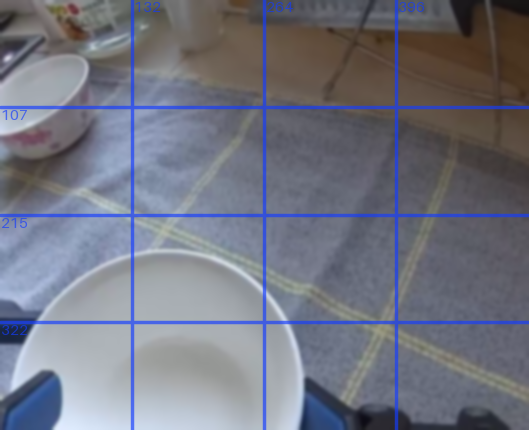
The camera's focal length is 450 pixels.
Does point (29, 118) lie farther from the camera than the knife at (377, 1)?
Yes.

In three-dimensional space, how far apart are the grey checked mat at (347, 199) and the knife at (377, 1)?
0.147 metres.

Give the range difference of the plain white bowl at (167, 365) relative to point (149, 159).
-0.187 metres.

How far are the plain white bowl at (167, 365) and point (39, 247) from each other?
0.203 metres.

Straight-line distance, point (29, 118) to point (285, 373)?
0.371 metres.

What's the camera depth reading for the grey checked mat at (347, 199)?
0.298 metres.

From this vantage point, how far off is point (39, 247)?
0.307 metres.

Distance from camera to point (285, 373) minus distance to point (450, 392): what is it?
-0.082 metres.

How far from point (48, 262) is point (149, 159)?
0.109 metres.

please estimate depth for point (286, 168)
0.321 metres.

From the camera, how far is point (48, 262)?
0.297 metres.

